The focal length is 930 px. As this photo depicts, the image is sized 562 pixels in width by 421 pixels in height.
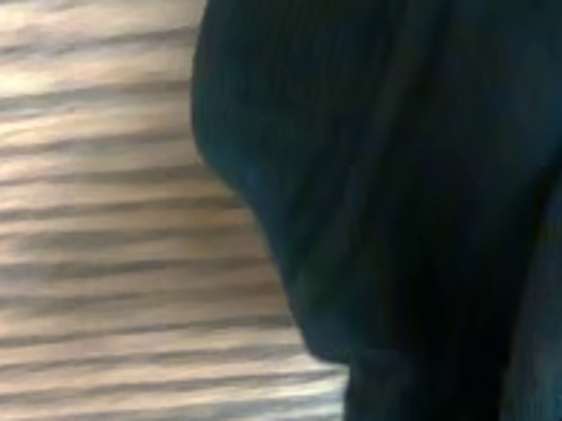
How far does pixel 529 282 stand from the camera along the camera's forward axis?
0.347ft

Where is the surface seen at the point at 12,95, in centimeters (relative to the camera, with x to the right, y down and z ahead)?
(-2.9, -1.3, 11.5)

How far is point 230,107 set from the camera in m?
0.107

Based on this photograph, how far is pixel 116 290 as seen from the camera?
0.120 meters

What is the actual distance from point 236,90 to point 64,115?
21 mm

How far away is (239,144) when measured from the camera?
10.9 centimetres

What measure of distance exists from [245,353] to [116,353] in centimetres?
1.5

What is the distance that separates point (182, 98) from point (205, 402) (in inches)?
1.50

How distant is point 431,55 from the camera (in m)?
0.101

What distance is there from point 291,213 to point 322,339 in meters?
0.016

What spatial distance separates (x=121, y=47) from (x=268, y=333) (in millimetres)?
37

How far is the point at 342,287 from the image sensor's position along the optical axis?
111 millimetres

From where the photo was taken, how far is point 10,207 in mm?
120

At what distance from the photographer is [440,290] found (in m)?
0.109

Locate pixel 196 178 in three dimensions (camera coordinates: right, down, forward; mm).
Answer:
(-9, -4, 114)

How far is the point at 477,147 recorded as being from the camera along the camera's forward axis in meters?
0.103

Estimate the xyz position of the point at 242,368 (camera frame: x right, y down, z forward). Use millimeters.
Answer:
(-4, 19, 120)

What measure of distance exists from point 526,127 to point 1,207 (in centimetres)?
6.1
